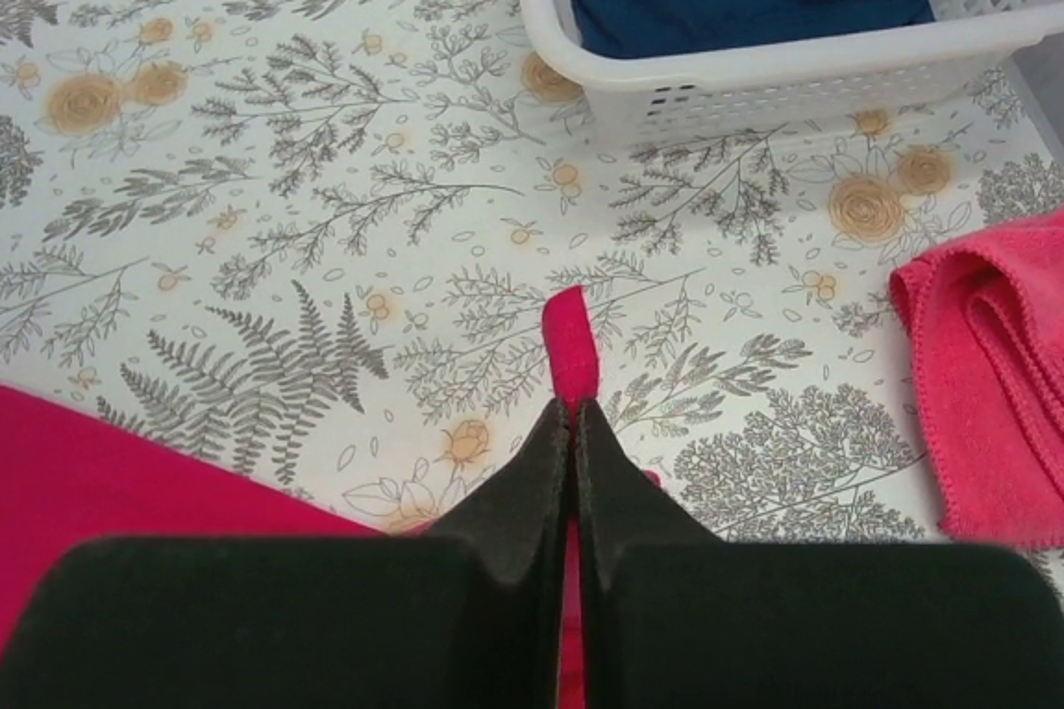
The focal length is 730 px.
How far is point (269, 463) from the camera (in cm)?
32.8
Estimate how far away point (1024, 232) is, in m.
0.319
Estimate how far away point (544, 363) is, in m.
0.345
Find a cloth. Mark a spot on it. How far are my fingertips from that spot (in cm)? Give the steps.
Where the fingertips would meet: at (573, 416), depth ≈ 14.9 cm
Cloth: at (1042, 350), depth ≈ 30.6 cm
Forward = object depth - fingertip depth = 30.6 - 14.9 = 15.7 cm
Right of the fingertips ≈ 19.8 cm
Down from the fingertips ≈ -0.7 cm
Distance = sqrt(forward^2 + right^2 + down^2) = sqrt(15.7^2 + 19.8^2 + (-0.7)^2) = 25.3 cm
